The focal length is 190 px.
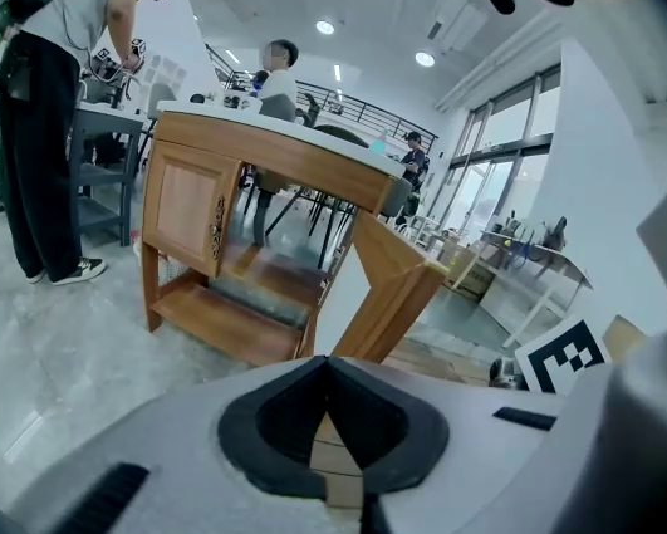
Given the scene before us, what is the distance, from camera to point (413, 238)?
4.469m

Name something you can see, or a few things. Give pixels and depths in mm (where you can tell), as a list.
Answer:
- cabinet (192, 202): 355 mm
- open door (393, 290)

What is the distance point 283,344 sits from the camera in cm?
64.8

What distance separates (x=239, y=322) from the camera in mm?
647

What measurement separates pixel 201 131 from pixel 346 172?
32.6 centimetres

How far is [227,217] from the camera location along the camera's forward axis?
36.1cm

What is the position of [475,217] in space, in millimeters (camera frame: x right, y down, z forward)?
(2687, -903, 3080)

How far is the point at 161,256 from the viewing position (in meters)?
0.498

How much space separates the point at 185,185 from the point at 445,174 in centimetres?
574.3

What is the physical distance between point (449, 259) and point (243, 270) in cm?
221.7

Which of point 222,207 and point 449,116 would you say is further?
point 449,116

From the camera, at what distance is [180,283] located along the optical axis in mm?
643

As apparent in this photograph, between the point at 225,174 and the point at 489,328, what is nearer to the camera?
the point at 225,174

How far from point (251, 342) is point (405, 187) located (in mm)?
1930

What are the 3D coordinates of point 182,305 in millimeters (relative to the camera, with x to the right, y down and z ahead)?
(-554, 149, 576)

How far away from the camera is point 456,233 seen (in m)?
2.384

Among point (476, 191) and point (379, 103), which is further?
point (379, 103)

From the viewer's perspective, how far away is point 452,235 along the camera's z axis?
2304mm
